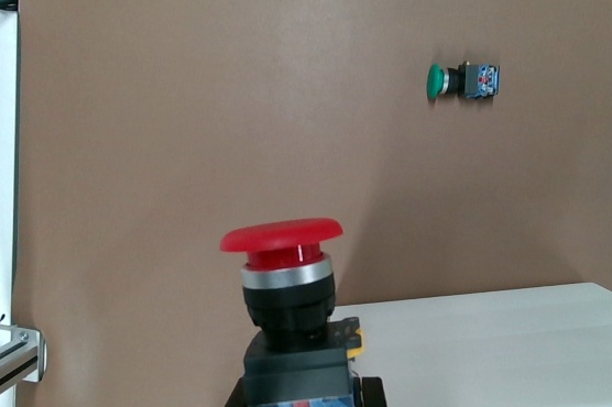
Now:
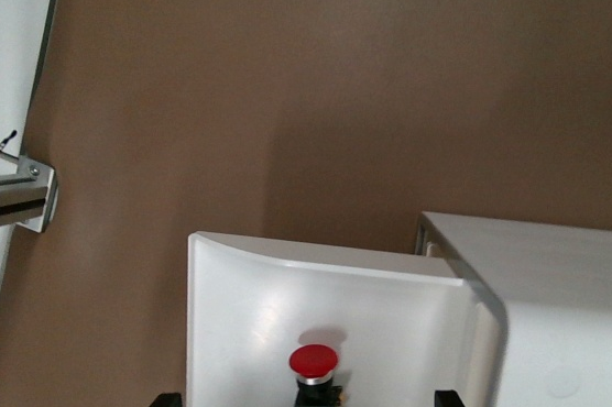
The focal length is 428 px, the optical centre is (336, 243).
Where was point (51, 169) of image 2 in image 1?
[37, 332]
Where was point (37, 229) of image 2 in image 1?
[35, 379]
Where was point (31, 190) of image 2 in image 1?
[25, 353]
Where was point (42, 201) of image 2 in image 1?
[35, 358]
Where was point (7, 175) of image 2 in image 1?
[4, 345]
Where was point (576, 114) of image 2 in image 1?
[428, 211]
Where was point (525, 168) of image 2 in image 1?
[401, 258]
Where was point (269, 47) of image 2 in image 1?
[183, 211]
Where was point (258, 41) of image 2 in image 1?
[173, 208]
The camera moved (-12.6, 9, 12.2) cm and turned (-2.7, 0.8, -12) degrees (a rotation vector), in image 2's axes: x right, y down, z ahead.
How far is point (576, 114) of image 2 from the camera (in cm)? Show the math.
In image 1: (428, 211)
Lens distortion: small
With the camera's turn undone = (428, 211) rotated by (2.7, -0.8, 12) degrees = (429, 210)
Disparity in x = 429 - 576 = -147 px
Pixels from centre = 429 - 336 = 93 px
Depth = (focal length * move right - pixels from centre * move ahead) / disparity = (428 * (-12.6) - 93 * 12.2) / (-147) = (-5392.8 - 1134.6) / (-147) = -6527.4 / (-147) = 44.4 cm
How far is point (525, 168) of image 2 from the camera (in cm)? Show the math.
In image 1: (401, 258)
Lens distortion: small
With the camera's turn undone = (401, 258) rotated by (2.7, -0.8, 12) degrees = (392, 250)
Disparity in x = 392 - 525 = -133 px
Pixels from centre = 392 - 336 = 56 px
Depth = (focal length * move right - pixels from centre * move ahead) / disparity = (428 * (-12.6) - 56 * 12.2) / (-133) = (-5392.8 - 683.2) / (-133) = -6076 / (-133) = 45.7 cm
